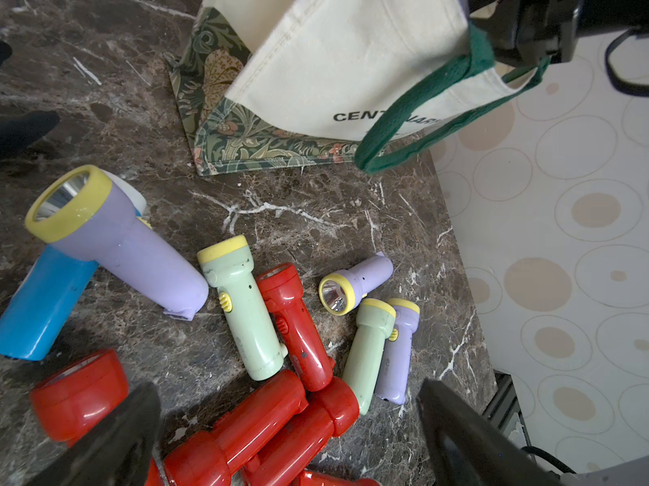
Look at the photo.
Query: Is the lilac flashlight near column 396, row 357 more than 10 cm distant from the gripper fingertips along a straight line? Answer in JSON.
Result: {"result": true}
Query: If the robot picked up the red flashlight near column 207, row 459 and carried it to the lilac flashlight near column 396, row 357, would that object end up farther from the camera or closer to it than where it started? Answer in JSON.
Result: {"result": "farther"}
Query: Which side of the image should the red flashlight near column 207, row 459 move toward to become horizontally centred? Answer in JSON.
Result: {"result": "right"}
